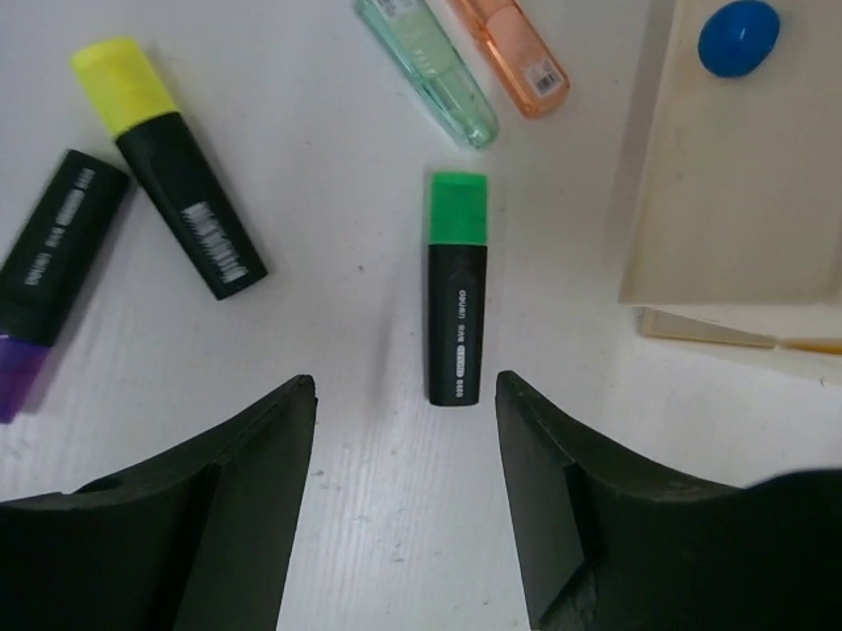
The forward distance from the fingertips along the approach axis to the yellow-capped black highlighter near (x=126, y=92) is 4.3 in.
Measured along the approach axis, the fingertips are short of the black marker near (x=457, y=263) by 3.3 in.
The sideways correction needed to align the end effector with the yellow-capped black highlighter is 4.2 in to the left.
In the photo, the black marker near (x=457, y=263) is found to the right of the gripper.
